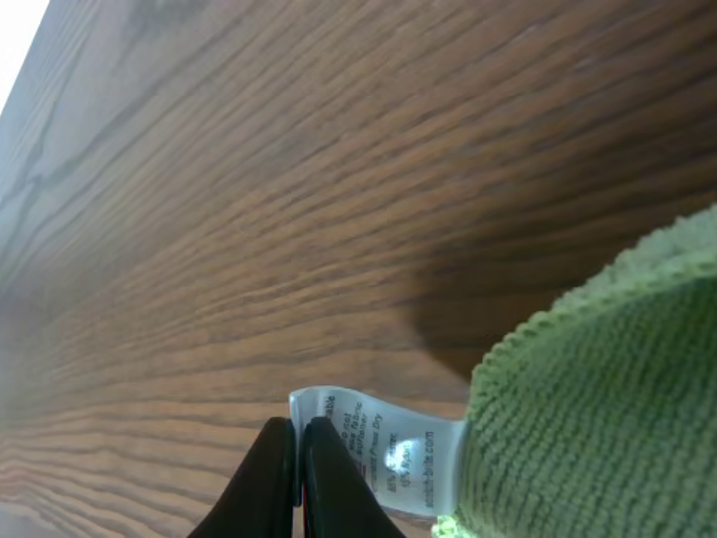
Q: Relative to the gripper, how far over to the left or right is the tag seen at (405, 443) (millimetres)?
A: right by 25
Q: Estimate the left/right move needed to align the gripper with the light green cloth seen at (617, 447). Use millimetres.
A: right by 57
Q: In the picture from the camera on the wrist, what's the up/down difference between the tag seen at (405, 443) and the gripper's direction line (millimetres)?
A: down by 10
